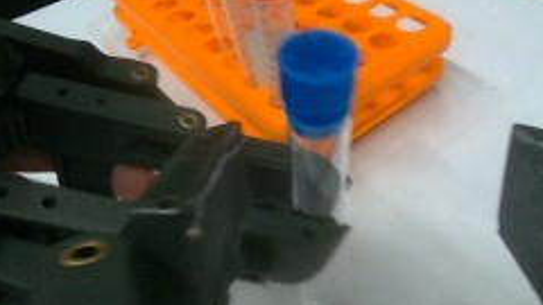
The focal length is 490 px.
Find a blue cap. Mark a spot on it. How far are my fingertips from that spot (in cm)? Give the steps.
Where the fingertips would meet: pixel (363, 163), depth ≈ 11.2 cm
Blue cap: pixel (317, 50), depth ≈ 9.7 cm
Ahead = object depth − fingertip depth = 9.7 − 11.2 = -1.5 cm
Right of the fingertips ≈ -1.0 cm
Down from the fingertips ≈ -2.3 cm
Total distance = √(ahead² + right² + down²) = √((-1.5)² + (-1.0)² + (-2.3)²) = 2.9 cm
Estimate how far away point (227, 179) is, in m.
0.089
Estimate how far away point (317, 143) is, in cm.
10.9
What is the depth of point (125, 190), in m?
0.148
